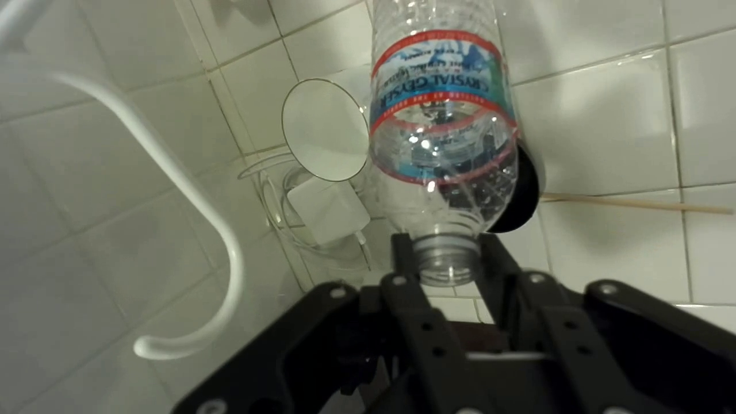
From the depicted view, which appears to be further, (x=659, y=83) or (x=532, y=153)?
(x=532, y=153)

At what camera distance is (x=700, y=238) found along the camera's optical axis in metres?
0.340

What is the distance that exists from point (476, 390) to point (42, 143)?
43.3 cm

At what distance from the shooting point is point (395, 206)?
176mm

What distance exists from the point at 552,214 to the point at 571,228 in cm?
2.1

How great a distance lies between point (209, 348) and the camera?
1.628 ft

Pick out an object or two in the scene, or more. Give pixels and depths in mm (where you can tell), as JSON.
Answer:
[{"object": "thin stick", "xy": [639, 203], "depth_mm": 352}, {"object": "water bottle", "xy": [443, 92]}]

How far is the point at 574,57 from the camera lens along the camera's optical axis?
0.329 metres

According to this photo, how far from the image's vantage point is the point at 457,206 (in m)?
0.168

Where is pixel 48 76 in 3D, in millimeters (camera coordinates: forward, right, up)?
(377, -288, 120)

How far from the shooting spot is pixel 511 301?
0.132 m

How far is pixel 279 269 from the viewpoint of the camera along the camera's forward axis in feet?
1.946

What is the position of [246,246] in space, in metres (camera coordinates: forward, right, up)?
(0.545, -0.161, -0.047)

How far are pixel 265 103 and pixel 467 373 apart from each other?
46.2 cm

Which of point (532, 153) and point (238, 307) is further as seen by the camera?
point (238, 307)

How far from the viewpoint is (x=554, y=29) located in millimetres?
327

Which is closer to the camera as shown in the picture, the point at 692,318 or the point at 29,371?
the point at 692,318

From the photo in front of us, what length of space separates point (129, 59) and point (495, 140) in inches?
16.61
